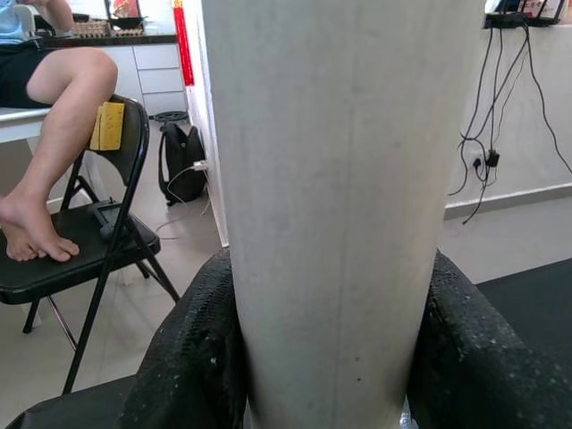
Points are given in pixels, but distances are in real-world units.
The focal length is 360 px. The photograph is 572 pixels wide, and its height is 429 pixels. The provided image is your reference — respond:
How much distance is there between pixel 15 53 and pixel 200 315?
1200 mm

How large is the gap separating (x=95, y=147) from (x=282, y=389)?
94.7 centimetres

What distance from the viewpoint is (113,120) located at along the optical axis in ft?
2.840

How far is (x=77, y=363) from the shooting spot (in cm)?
87.7

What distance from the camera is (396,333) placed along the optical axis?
0.060m

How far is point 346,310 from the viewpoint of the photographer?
0.056 m

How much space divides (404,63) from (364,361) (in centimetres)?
4.7

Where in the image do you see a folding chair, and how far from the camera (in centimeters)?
(63,232), 94.9 centimeters

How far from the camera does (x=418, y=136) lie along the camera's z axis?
52 mm

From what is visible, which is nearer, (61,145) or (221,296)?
(221,296)

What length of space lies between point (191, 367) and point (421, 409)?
0.043 m

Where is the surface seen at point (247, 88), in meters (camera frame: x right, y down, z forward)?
(-0.005, -0.017, 0.052)

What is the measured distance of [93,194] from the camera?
1.139 m

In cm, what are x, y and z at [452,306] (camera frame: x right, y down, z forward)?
(3.0, 1.7, 6.2)

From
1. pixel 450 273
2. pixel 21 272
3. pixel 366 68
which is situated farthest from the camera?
pixel 21 272

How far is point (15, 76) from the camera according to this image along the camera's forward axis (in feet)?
3.025

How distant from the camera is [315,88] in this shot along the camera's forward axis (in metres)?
0.050

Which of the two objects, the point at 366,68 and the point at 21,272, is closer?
the point at 366,68
